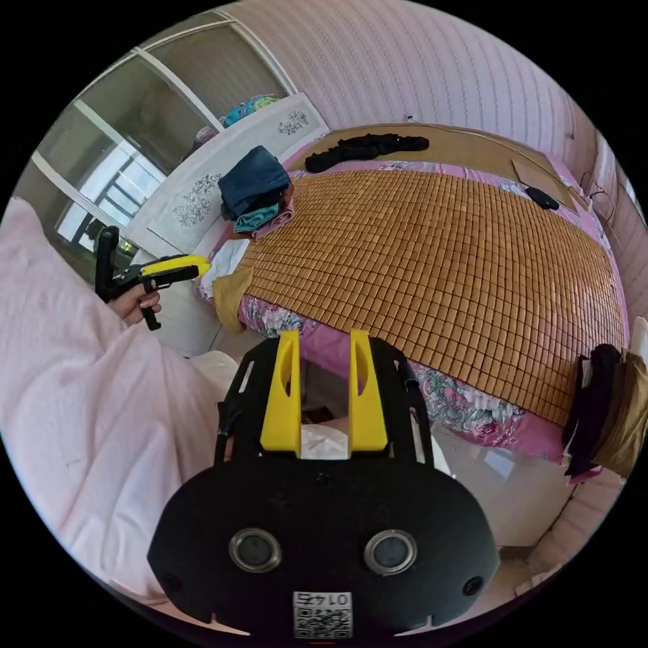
Give me the depth of the yellow short sleeve near <231, 294>. 80.3 cm
Give me the depth of the spot at pixel <259, 431>. 6.2 cm
Give me the depth of the spot at pixel <265, 326>. 67.0 cm
Give me the depth of the spot at pixel <325, 160>. 88.3 cm
Give me the depth of the spot at pixel <204, 231>. 98.5 cm
Give me the depth of the spot at pixel <248, 295>. 75.3 cm
How far does the spot at pixel <314, 319> lie from the point of view of this shot? 58.3 cm
